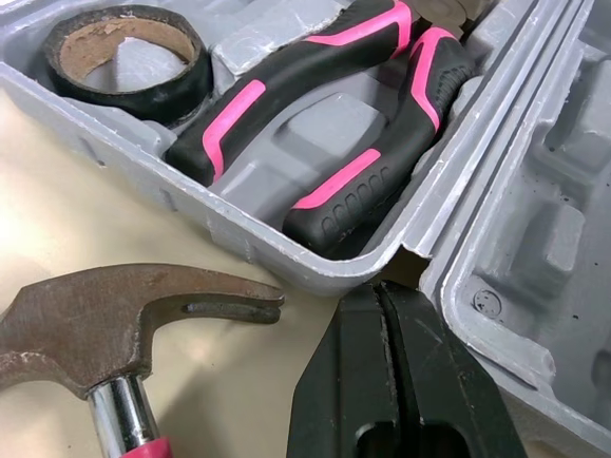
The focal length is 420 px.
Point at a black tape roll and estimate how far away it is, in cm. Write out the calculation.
Pixel: (82, 41)
Endpoints: (50, 32), (212, 82)
Size in the image = √((212 - 50)² + (82 - 32)²) = 170 px
Real size ≈ 4.7 cm
Depth = focal length · real size / size in the image = 420 · 4.7 / 170 = 11.6 cm
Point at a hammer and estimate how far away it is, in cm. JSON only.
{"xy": [78, 329], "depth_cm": 8.1}
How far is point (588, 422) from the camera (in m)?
0.08
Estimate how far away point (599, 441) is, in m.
0.08
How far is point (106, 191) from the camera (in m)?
0.12
